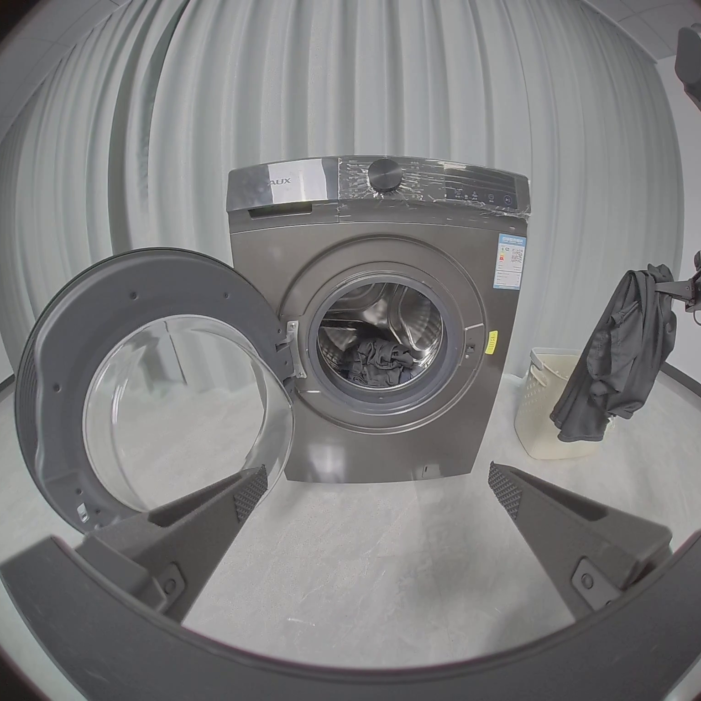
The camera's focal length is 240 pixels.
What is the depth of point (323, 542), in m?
0.513
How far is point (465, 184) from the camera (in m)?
0.364
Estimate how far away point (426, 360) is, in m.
0.705
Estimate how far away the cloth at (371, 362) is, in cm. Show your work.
Actual size ≈ 20.8 cm
Edges: (346, 362), (413, 362)
Size in the image = 413 - 346 = 67 px
Distance = focal length * actual size / size in the image = 240 * 20.8 / 67 = 74.5 cm
